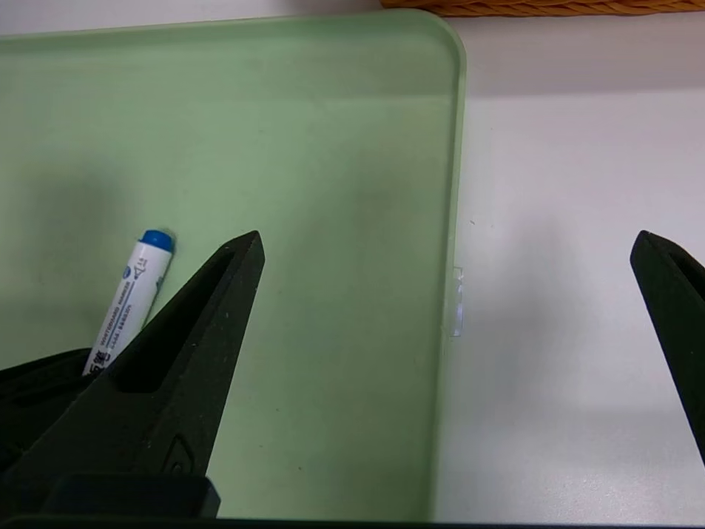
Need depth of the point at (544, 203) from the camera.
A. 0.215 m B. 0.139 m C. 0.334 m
A. 0.215 m
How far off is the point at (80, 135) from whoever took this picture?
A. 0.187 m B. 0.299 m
B. 0.299 m
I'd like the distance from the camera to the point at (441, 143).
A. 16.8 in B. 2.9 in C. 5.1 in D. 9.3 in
D. 9.3 in
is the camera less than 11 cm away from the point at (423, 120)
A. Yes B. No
B. No
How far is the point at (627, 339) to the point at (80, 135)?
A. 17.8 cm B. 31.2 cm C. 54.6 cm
B. 31.2 cm
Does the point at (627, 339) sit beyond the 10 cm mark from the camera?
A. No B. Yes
B. Yes
